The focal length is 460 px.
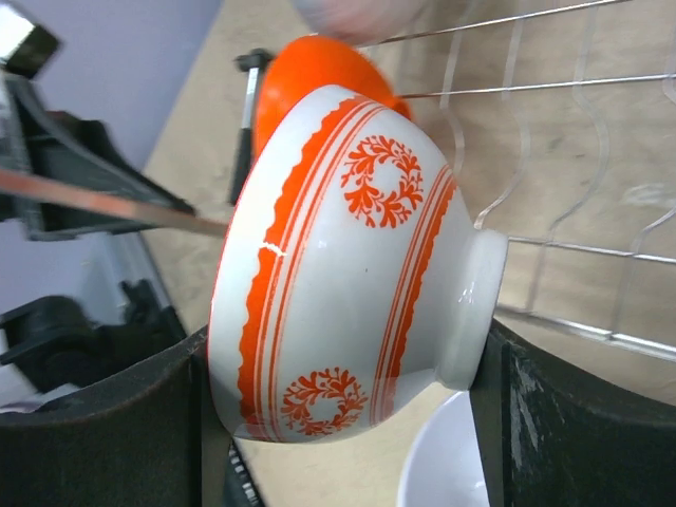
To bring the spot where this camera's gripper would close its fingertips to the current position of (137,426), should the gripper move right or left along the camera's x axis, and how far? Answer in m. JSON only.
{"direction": "left", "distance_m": 0.037}

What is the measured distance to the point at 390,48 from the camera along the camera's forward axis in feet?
1.206

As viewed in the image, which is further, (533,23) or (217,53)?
(217,53)

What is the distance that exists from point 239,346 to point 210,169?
0.469 m

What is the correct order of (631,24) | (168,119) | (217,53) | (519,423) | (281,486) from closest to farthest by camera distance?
(519,423)
(631,24)
(281,486)
(217,53)
(168,119)

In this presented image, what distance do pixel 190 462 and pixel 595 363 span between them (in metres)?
0.222

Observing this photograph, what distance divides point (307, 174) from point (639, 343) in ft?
0.701

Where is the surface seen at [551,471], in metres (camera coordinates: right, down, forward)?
(0.038, 0.039, 0.078)

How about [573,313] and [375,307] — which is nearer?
[375,307]

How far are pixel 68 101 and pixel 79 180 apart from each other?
0.374m

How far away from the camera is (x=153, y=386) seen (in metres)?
0.080

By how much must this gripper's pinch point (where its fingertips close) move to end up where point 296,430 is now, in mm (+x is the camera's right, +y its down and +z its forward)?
(-16, 25, -39)

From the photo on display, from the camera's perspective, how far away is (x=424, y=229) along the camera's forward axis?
0.344 ft

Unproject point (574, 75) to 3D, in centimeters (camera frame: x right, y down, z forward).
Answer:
(14.0, -10.6, 26.5)

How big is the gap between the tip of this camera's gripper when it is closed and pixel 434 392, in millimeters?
182

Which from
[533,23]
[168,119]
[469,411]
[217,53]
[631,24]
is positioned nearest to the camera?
[469,411]

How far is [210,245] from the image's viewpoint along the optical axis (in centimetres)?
51.5

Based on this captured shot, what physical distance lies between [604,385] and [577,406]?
1.6 centimetres

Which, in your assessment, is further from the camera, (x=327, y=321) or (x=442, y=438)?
(x=442, y=438)

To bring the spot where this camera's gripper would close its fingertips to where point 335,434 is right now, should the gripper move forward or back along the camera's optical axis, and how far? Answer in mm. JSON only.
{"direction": "back", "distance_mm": 34}

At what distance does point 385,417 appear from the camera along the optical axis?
0.394 ft

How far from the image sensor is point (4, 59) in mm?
298

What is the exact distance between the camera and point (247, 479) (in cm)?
42.0

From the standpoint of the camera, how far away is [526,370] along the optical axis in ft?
0.296

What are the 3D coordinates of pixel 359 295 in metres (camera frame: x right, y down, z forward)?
(0.005, 0.009, 0.099)

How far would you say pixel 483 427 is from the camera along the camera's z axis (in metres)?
0.121

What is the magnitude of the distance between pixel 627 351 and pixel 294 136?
0.217m
